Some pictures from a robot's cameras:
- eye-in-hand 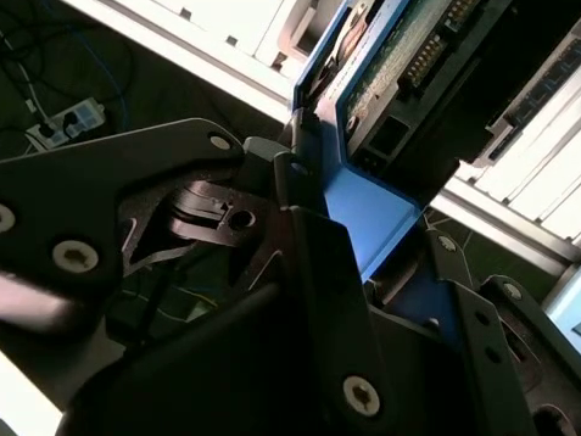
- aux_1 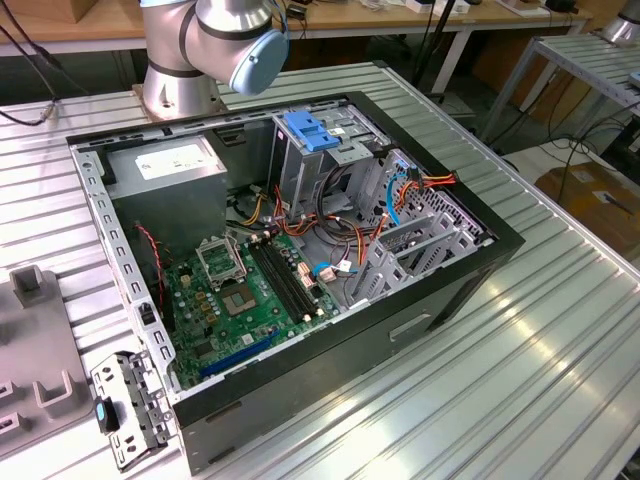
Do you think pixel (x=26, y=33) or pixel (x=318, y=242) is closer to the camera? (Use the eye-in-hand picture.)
pixel (x=318, y=242)
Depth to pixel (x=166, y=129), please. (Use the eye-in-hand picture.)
10.4cm
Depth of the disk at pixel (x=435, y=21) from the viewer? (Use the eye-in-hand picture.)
11.5cm
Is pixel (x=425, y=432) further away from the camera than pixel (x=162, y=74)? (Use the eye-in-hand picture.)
no
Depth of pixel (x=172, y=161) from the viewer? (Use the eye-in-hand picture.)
9.7cm
